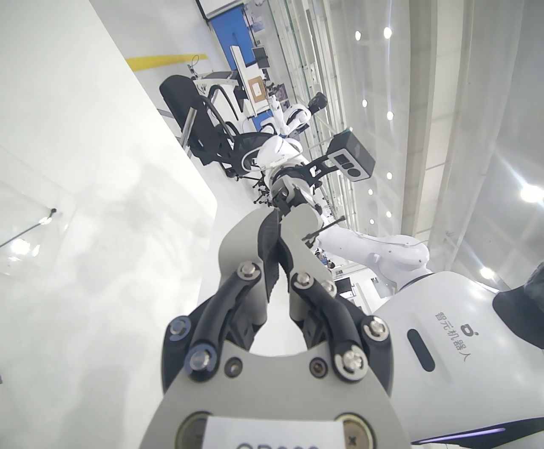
### How much further away from here is the spot at x=399, y=162 than the spot at x=298, y=305, in metres?
4.546 m

### Please report the distance between the lens and the spot at x=95, y=270. (Unit: metres)
0.250 m

### Give the depth of the spot at x=349, y=141 relative to the camera. (Unit: metres)
0.252 m

